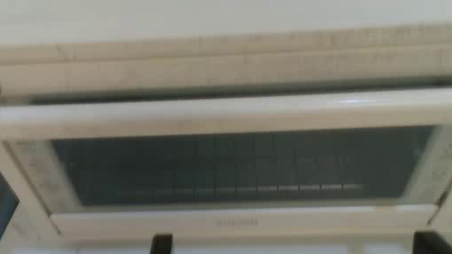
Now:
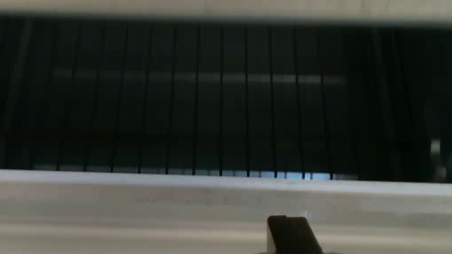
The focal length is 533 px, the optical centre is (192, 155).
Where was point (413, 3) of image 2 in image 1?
[361, 39]
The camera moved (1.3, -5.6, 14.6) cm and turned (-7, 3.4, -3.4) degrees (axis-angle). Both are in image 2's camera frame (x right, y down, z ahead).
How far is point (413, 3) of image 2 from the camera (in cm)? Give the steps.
In image 1: (361, 39)
Lens distortion: small
Corrected for the turn = (361, 39) rotated by (7, -3.4, 3.4) degrees = (340, -19)
Disparity in x = 340 - 413 = -73 px
Pixels from centre = 340 - 192 = 148 px
Depth = (focal length * move right - pixels from centre * move ahead) / disparity = (533 * 1.3 - 148 * 14.6) / (-73) = (692.9 - 2160.8) / (-73) = -1467.9 / (-73) = 20.1 cm
